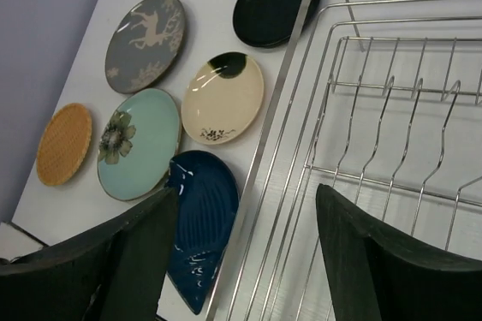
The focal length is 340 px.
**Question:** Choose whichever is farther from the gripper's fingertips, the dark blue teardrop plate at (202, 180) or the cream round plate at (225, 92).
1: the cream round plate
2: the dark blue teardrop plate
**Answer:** 1

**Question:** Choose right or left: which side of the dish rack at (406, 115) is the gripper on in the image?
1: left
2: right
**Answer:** 1

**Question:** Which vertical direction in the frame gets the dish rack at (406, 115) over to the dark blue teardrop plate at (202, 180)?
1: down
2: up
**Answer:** 1

